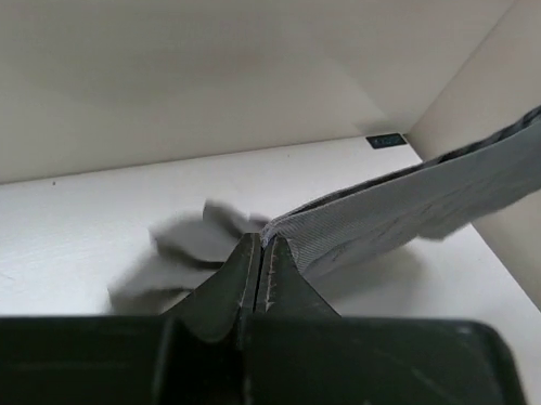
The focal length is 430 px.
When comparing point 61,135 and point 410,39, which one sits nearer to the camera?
point 61,135

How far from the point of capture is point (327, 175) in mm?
752

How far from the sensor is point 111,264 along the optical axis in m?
0.51

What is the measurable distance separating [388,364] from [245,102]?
23.73 inches

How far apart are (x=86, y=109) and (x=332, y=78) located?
1.182 feet

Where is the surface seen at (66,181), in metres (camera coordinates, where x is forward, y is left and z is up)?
(0.554, 0.263, 0.027)

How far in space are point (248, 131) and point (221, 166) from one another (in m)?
0.07

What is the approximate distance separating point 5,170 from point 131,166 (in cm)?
15.3

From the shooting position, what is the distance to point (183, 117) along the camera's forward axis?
57.9 centimetres

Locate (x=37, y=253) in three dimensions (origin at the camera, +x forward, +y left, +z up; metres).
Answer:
(0.486, 0.264, -0.058)

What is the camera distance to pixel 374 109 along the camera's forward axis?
800 mm

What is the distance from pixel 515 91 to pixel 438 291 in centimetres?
39.2

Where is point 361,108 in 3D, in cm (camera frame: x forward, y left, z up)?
(77.5, -16.7, 17.2)

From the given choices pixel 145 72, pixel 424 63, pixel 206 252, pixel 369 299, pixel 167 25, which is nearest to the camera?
pixel 167 25

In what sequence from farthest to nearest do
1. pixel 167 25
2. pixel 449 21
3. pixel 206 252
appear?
pixel 449 21, pixel 206 252, pixel 167 25

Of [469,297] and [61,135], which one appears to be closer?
[61,135]

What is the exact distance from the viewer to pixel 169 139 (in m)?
0.60

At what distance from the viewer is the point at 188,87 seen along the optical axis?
1.765ft

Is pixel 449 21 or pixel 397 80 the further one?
pixel 397 80

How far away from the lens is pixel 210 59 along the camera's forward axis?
0.52 metres

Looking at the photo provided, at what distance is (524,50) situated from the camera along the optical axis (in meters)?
0.73

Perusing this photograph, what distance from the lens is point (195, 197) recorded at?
616 mm

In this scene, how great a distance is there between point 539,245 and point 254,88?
59.4cm
